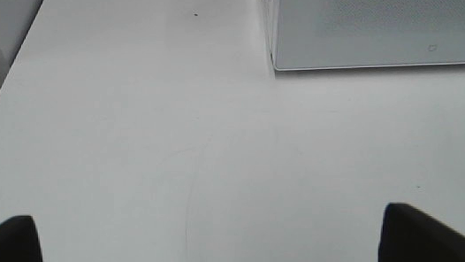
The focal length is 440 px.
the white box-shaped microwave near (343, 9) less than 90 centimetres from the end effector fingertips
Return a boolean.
True
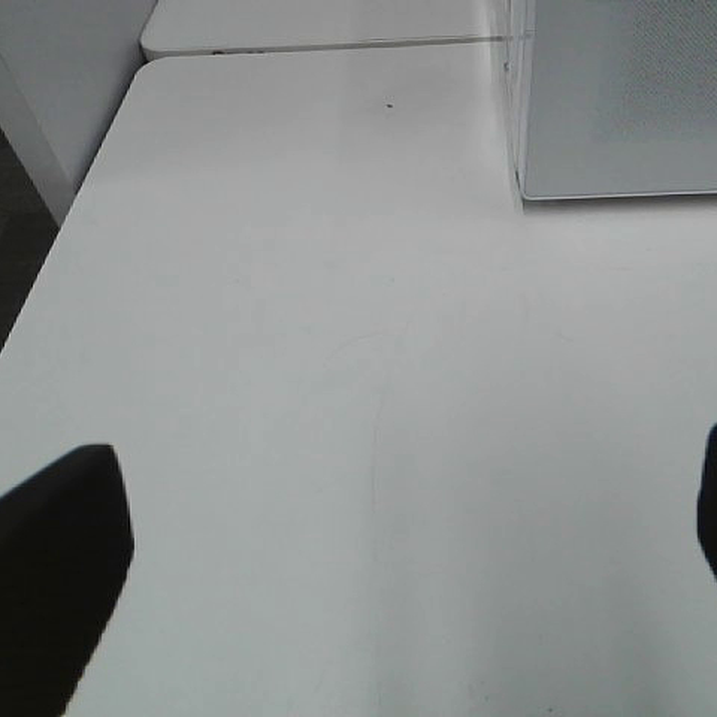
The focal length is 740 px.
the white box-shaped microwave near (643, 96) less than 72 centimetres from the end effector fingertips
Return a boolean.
True
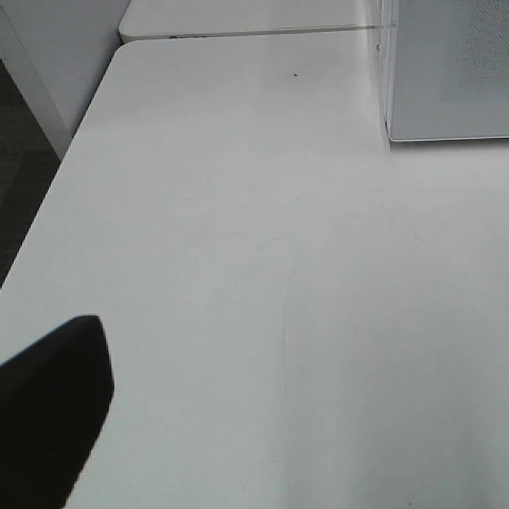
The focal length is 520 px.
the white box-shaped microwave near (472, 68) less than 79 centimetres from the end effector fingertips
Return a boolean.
True
